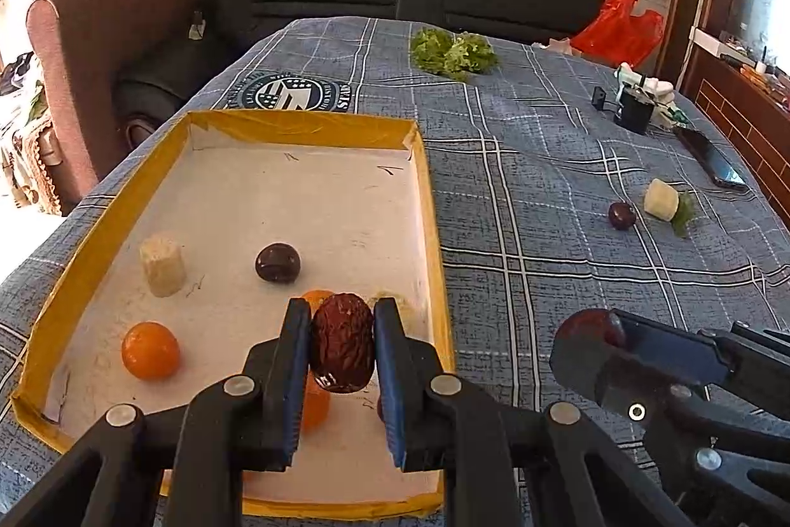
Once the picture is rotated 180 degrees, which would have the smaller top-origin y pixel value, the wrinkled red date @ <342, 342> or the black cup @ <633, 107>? the wrinkled red date
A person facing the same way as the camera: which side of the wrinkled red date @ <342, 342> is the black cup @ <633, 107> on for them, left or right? right
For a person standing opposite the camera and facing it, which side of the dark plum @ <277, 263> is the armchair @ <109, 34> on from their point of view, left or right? right
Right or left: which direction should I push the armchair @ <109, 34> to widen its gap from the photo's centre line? left
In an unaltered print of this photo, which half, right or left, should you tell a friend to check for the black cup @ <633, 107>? right
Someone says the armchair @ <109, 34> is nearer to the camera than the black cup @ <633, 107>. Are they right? no
